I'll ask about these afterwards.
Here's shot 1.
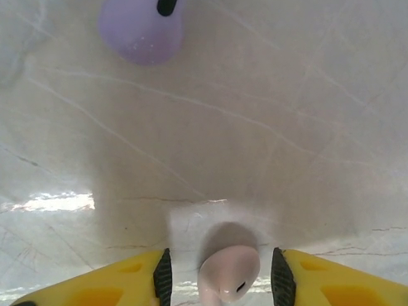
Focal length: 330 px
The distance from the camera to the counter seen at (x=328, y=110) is 0.08 m.
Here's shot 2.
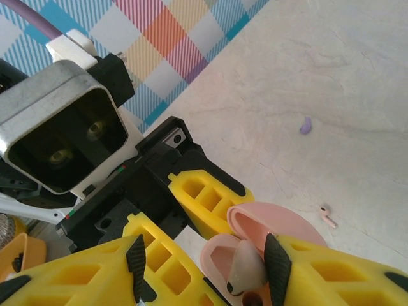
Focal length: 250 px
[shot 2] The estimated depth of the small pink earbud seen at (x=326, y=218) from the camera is 0.35 m.
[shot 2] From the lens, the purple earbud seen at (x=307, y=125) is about 0.43 m away.
